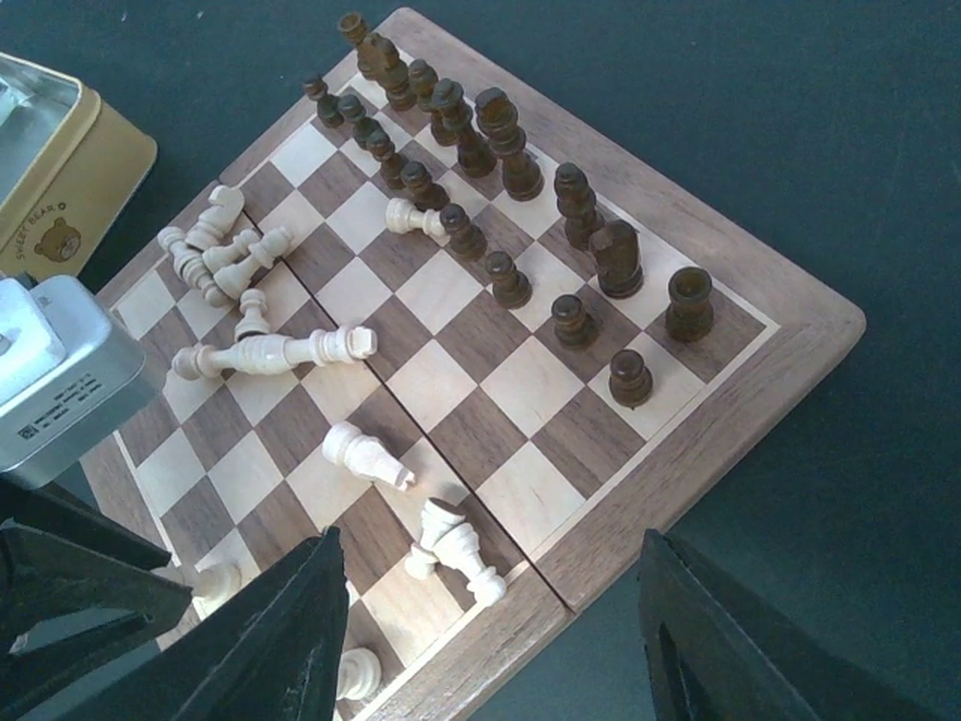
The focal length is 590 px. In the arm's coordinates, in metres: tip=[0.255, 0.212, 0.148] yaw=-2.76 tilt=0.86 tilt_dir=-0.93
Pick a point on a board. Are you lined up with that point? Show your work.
Board: at (508, 421)
Where the gripper would land if it went straight down: (587, 580)
Gap right in the image ≈ -0.026 m
Gap up in the image ≈ 0.058 m
Image right, in the arm's axes = (cos(yaw), sin(yaw)) = (cos(-2.76), sin(-2.76)) = (-0.928, -0.372)
Image up, in the arm's axes = (-sin(yaw), cos(yaw)) = (0.372, -0.928)
Move = gap right × image right + gap up × image up = -0.026 × (-0.928, -0.372) + 0.058 × (0.372, -0.928) = (0.046, -0.044) m
New position = tip + move = (0.255, 0.212) + (0.046, -0.044) = (0.301, 0.168) m
Length of the move = √(0.046² + (-0.044)²) = 0.064 m
Lined up (within 0.02 m)? 0.064 ≥ 0.02, so no
